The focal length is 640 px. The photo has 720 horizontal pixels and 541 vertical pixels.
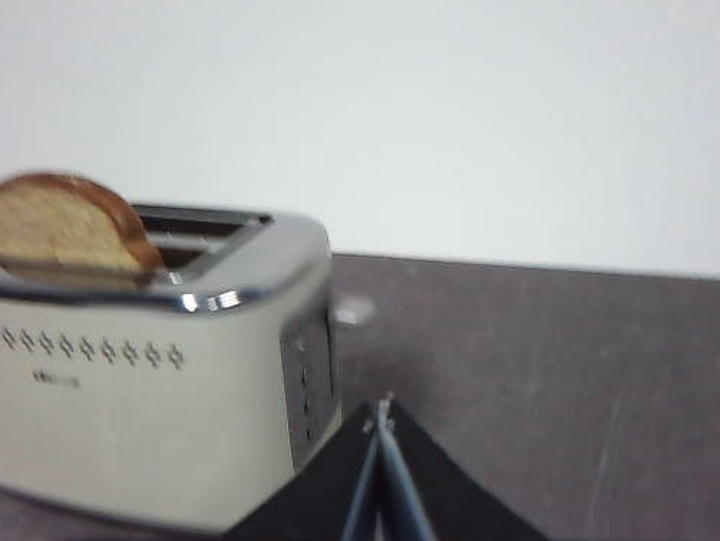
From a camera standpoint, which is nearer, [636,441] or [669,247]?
[636,441]

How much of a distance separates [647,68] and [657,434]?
0.394 metres

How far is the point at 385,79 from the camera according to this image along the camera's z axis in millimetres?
767

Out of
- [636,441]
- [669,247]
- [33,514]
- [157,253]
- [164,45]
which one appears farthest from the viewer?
[164,45]

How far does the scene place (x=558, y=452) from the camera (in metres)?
0.487

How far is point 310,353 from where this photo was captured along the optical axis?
0.409 m

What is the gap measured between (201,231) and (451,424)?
0.250 meters

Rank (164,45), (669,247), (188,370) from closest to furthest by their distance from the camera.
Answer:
(188,370), (669,247), (164,45)

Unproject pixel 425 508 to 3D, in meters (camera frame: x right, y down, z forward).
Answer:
(0.009, 0.032, 0.086)

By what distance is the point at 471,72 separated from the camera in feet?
2.412

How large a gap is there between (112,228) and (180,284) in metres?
0.054

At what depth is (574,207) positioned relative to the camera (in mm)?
766

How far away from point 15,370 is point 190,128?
0.537 metres

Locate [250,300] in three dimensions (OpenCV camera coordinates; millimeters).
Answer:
(-59, 16, 350)

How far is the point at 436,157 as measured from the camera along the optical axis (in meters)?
0.788

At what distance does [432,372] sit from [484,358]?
0.057 meters

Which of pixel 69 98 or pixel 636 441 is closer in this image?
pixel 636 441

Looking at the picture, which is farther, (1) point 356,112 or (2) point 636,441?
(1) point 356,112

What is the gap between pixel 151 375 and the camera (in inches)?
14.22

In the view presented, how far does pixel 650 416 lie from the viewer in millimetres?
521

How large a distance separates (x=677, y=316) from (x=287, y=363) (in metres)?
0.477

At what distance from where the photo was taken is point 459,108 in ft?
2.480

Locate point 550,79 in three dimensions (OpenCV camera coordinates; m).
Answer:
(0.209, -0.210, 0.715)
